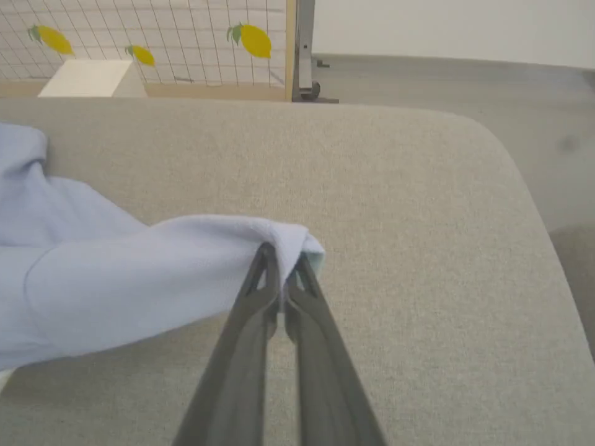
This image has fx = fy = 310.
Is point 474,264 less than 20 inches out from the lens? Yes
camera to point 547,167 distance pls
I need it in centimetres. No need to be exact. 90 centimetres
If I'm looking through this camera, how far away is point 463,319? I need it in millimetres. 291 millimetres
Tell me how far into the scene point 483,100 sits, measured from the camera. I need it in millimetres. 1045 millimetres
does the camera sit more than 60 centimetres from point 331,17 Yes
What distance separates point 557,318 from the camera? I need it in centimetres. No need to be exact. 31 centimetres
